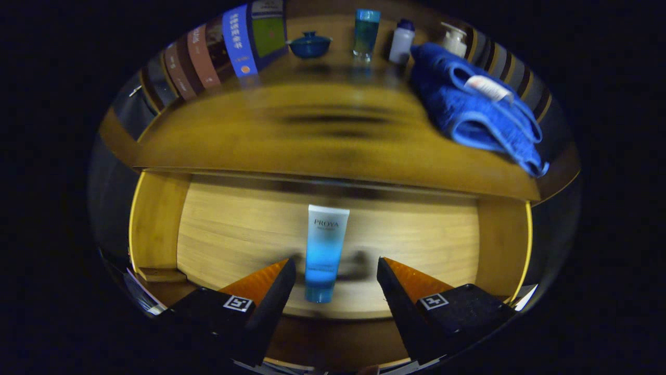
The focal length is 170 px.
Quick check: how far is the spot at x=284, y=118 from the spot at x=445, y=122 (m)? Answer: About 0.140 m.
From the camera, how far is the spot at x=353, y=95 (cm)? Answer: That's 14.2 cm.
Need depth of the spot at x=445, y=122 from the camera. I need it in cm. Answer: 11.3 cm, roughly.
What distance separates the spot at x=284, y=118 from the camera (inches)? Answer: Close to 5.1 in.
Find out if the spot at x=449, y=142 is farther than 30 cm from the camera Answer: no
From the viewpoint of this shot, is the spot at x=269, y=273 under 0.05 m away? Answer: no
